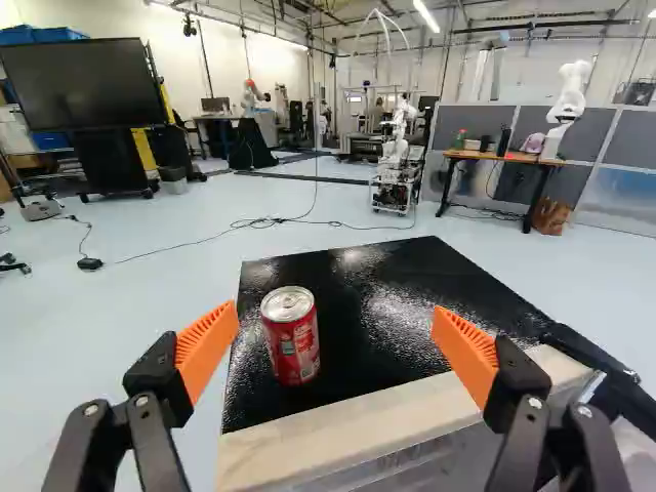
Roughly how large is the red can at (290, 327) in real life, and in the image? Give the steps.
True size ≈ 11.9 cm
Endpoints: (284, 287), (300, 383)
Apparent size = √((300 - 284)² + (383 - 287)²) = 97 px
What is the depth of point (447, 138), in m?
3.056
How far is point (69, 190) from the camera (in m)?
3.570
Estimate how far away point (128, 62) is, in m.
2.530
